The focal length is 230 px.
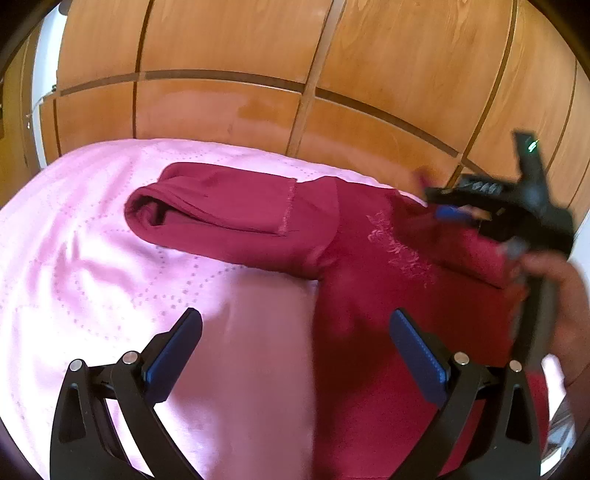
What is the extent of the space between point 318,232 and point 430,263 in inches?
6.10

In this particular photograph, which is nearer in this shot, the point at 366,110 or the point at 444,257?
the point at 444,257

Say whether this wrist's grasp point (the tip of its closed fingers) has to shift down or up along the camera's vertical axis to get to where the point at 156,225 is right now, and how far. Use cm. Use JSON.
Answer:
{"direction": "up", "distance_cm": 5.3}

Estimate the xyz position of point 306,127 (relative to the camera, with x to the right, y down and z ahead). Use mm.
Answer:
(25, -237, 415)

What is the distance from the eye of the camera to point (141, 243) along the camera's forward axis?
179mm

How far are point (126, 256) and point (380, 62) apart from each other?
0.50 meters

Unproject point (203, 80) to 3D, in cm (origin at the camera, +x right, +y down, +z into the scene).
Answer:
(-17.9, -32.5, 33.3)

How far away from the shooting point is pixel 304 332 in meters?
0.17

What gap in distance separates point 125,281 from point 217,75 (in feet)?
1.33

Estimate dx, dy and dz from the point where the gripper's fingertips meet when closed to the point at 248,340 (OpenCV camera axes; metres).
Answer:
(-0.033, 0.035, 0.022)

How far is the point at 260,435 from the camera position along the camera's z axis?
0.10 m

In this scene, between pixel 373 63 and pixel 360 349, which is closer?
pixel 360 349

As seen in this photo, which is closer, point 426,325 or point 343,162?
point 426,325

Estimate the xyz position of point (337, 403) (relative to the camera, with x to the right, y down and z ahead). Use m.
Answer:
(0.030, 0.110, 0.128)

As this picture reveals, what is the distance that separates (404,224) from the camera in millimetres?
291

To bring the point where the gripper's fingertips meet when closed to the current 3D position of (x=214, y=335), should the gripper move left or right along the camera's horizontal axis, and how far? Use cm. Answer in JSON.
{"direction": "left", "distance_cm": 5.8}

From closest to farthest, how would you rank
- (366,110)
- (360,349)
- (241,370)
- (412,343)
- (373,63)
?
(412,343), (241,370), (360,349), (373,63), (366,110)

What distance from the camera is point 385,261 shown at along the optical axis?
0.23 metres

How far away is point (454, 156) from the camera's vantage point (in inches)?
16.68

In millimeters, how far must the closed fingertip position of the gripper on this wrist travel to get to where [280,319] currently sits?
49

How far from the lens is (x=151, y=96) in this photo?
0.34 metres

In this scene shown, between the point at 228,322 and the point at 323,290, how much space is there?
0.09 metres

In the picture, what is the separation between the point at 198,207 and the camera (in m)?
0.20

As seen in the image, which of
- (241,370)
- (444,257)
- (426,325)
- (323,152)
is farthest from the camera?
(323,152)

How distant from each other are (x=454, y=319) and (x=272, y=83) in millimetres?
477

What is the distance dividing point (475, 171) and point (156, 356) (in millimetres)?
701

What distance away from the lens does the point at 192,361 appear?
12.8 centimetres
